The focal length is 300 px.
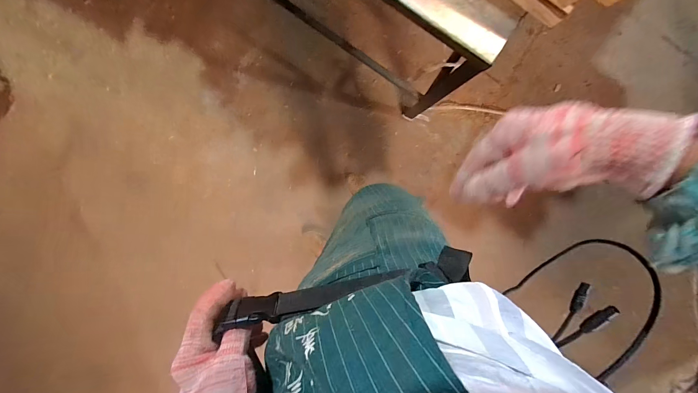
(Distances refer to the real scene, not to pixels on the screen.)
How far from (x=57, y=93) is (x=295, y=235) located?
1.010 m

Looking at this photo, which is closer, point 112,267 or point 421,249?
point 421,249

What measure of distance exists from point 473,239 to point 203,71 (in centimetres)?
122.2

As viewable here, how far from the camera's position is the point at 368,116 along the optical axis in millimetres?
1146

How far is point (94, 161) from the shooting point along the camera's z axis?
113.8 cm

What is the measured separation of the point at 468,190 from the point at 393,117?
3.015ft

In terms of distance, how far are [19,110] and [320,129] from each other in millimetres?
1088

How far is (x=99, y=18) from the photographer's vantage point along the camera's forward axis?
106.9cm

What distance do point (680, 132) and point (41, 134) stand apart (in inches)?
63.36

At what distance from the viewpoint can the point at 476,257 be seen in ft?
3.957

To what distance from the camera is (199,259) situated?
1.203 metres

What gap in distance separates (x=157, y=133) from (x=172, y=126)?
6.1cm

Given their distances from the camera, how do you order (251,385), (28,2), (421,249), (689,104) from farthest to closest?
1. (689,104)
2. (28,2)
3. (421,249)
4. (251,385)

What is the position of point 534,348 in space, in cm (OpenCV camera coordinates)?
(14.8, 12.2, 24.1)

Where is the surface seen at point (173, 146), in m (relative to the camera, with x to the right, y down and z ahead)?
(-0.673, -0.191, 1.149)

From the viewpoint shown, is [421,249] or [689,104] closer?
[421,249]

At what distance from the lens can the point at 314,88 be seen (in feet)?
3.758

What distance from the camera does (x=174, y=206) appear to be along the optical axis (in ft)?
3.866

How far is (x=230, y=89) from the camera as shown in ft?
3.748

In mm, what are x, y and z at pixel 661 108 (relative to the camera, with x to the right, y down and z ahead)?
(1157, -324, 1114)

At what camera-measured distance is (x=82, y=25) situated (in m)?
1.075

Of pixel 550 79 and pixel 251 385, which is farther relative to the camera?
pixel 550 79

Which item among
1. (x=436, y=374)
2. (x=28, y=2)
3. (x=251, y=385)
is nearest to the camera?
(x=436, y=374)
